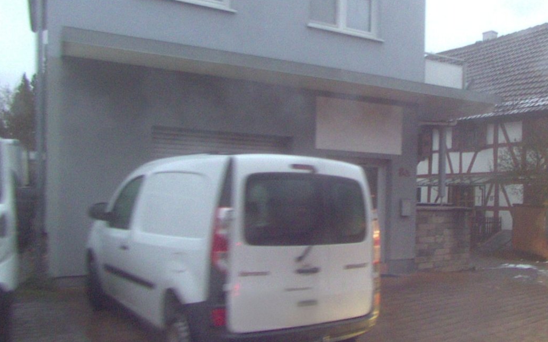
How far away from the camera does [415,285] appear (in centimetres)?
858

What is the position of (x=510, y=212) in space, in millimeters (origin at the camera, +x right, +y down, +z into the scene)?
(8648, 1454, 18371)

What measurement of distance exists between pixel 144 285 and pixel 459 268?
8.18 metres

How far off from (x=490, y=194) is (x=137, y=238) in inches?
664

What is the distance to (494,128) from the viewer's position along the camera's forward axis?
18990 mm

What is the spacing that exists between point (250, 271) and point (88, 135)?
4841 mm

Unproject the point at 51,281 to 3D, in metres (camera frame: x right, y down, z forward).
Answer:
(-3.06, 1.49, 7.56)

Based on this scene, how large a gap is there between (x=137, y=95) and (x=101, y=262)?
9.56 feet

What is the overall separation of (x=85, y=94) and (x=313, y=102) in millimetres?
3672

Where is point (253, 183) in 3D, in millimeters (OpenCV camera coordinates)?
(-141, 92, 3949)

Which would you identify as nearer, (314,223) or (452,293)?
(314,223)

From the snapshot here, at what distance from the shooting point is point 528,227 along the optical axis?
592 inches

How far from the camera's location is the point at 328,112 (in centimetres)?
948

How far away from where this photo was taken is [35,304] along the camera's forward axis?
258 inches

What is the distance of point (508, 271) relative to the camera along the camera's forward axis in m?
11.1

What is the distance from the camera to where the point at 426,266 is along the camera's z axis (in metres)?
10.5

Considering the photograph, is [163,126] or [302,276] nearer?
[302,276]

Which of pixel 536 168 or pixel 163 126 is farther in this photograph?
pixel 536 168

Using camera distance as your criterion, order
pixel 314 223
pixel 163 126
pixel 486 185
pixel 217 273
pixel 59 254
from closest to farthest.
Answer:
pixel 217 273
pixel 314 223
pixel 59 254
pixel 163 126
pixel 486 185

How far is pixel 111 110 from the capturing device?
8.04m

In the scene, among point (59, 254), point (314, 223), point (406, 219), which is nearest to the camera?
point (314, 223)

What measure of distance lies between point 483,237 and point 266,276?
15.9 meters

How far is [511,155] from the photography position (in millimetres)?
15670
